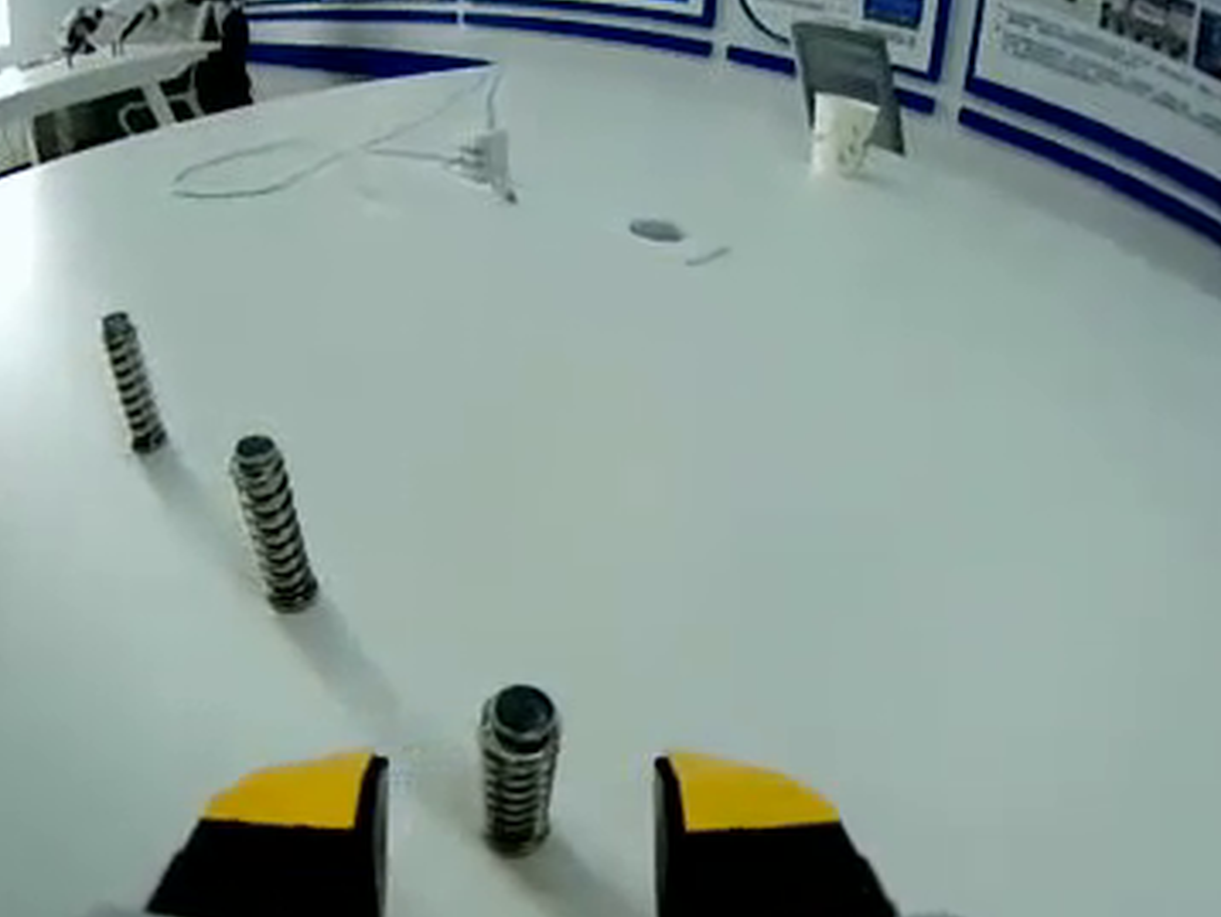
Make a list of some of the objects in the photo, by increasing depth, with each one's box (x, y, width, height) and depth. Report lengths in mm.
metal spring: [477, 685, 82, 171]; 118 mm
metal spring: [232, 436, 89, 178]; 178 mm
metal spring: [102, 314, 65, 139]; 261 mm
white paper cup: [812, 92, 68, 85]; 638 mm
gray chair: [791, 20, 116, 137]; 1106 mm

